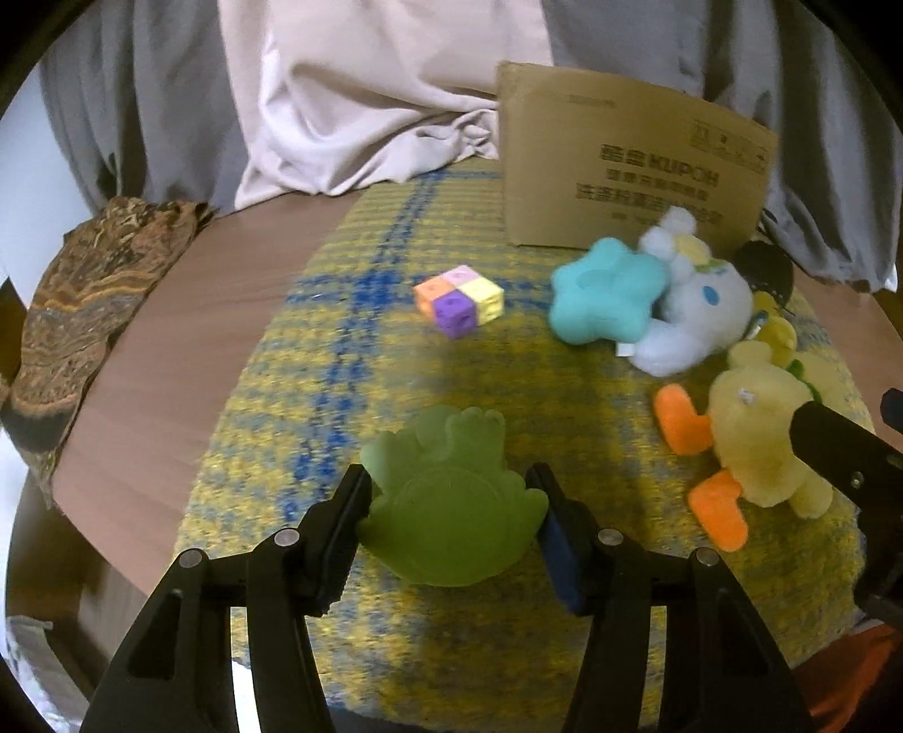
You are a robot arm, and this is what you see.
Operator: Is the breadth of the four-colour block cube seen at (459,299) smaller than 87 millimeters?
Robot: yes
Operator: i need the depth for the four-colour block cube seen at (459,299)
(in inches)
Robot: 8 inches
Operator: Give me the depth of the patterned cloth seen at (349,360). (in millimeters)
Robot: 204 millimeters
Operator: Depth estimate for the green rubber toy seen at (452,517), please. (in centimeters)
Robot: 9 centimeters
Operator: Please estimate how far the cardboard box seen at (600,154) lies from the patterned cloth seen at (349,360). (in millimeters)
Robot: 225 millimeters
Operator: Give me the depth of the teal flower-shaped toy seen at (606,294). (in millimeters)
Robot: 170 millimeters
